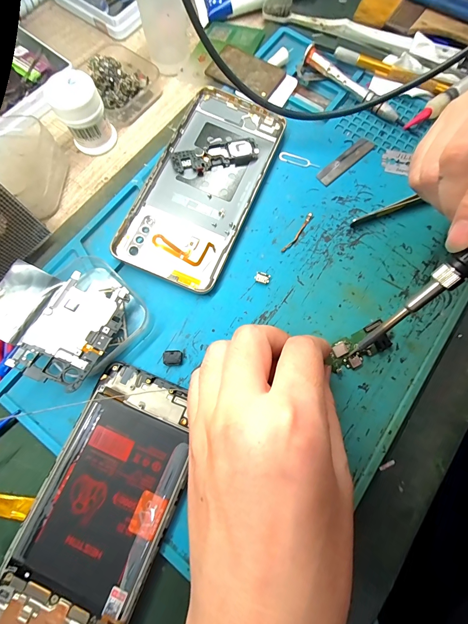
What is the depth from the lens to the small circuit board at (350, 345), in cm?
18.3
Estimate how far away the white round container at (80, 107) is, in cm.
21.2
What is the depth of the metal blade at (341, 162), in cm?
22.1
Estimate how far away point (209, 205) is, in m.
0.203
